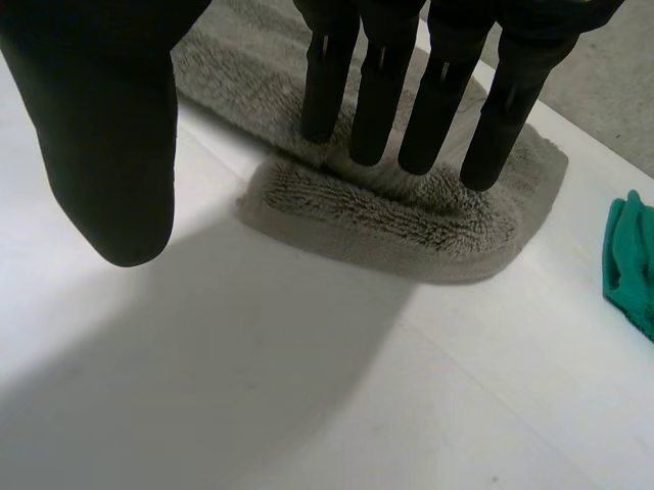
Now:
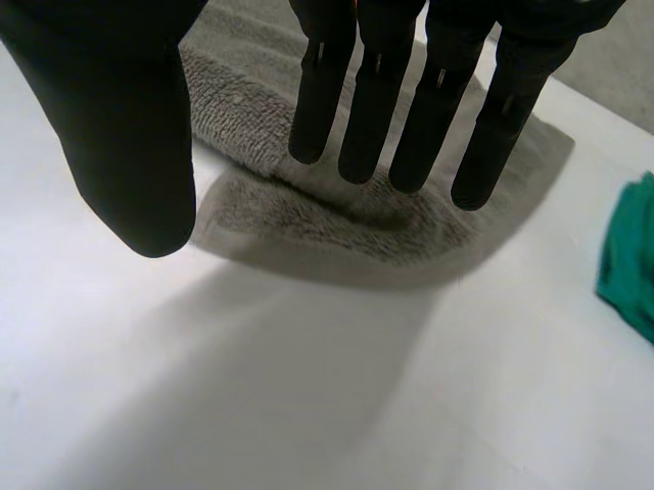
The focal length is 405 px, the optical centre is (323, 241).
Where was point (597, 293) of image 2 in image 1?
[606, 297]
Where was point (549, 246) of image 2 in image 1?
[561, 251]
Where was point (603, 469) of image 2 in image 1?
[637, 460]
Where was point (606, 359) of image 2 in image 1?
[623, 358]
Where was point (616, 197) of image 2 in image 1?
[609, 212]
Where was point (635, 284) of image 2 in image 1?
[641, 290]
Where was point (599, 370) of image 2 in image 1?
[619, 368]
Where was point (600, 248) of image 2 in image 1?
[602, 257]
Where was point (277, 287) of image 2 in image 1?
[329, 271]
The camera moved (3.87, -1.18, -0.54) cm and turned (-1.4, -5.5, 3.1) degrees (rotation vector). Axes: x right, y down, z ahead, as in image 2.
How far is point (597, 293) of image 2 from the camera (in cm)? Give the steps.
Match in image 1: (606, 297)
Lens distortion: small
Without the rotation = (606, 297) rotated by (1.4, 5.5, -3.1) degrees = (670, 273)
Shift in x = 670 - 597 = 73 px
Pixels from centre = 670 - 323 = 347 px
Depth = (focal length * move right - pixels from centre * move ahead) / shift = (405 * 3.87 - 347 * (-0.54)) / 73 = (1567.35 - (-187.38)) / 73 = 1754.73 / 73 = 24.0 cm
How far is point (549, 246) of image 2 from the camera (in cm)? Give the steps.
Match in image 1: (561, 251)
Lens distortion: small
Without the rotation = (561, 251) rotated by (1.4, 5.5, -3.1) degrees = (617, 227)
Shift in x = 617 - 549 = 68 px
Pixels from centre = 617 - 323 = 294 px
Depth = (focal length * move right - pixels from centre * move ahead) / shift = (405 * 3.87 - 294 * (-0.54)) / 68 = (1567.35 - (-158.76)) / 68 = 1726.11 / 68 = 25.4 cm
